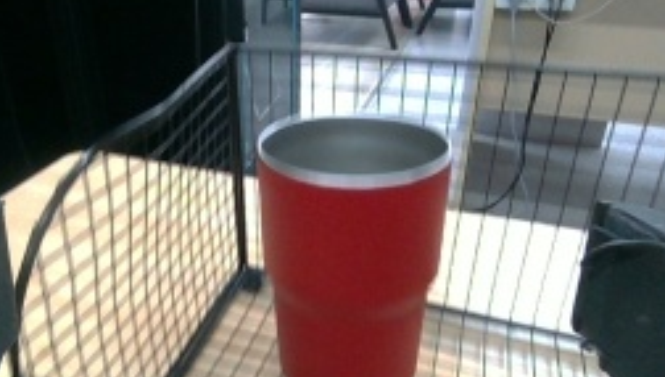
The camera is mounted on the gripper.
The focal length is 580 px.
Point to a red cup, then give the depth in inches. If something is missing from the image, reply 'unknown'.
(354, 254), 9.2 in

